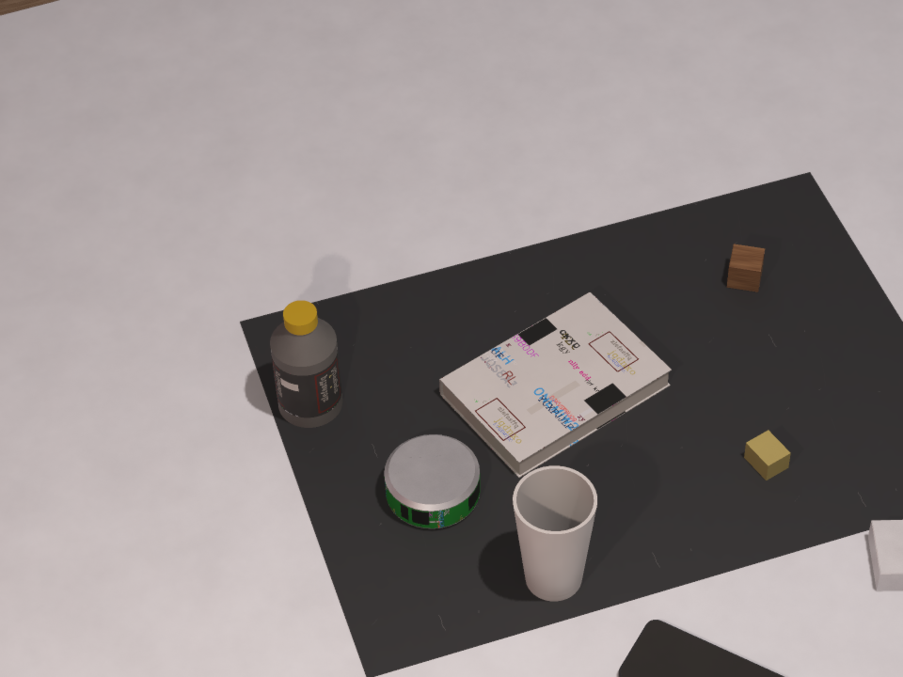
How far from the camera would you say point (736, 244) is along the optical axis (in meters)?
2.16

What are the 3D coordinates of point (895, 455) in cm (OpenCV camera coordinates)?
(40.2, 10.6, 199.0)

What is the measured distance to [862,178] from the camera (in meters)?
2.22

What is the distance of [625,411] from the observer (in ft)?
6.66

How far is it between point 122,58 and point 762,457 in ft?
2.79

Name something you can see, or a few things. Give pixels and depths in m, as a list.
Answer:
- cup [554,511]: 1.884 m
- book [554,384]: 2.023 m

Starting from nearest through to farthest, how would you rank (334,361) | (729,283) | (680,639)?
(680,639) → (334,361) → (729,283)

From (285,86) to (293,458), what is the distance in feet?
1.63

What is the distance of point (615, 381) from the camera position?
202.4cm

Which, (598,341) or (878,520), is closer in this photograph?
(878,520)

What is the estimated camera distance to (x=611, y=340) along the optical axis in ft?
6.74

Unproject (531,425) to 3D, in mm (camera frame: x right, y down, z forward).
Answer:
(73, 79, 1993)

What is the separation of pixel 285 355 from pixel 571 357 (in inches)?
10.72

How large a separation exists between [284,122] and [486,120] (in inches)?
8.30

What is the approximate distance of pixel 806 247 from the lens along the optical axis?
7.078ft

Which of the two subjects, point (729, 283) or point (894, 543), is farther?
point (729, 283)

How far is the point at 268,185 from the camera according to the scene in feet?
7.32

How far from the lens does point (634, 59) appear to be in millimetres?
2340
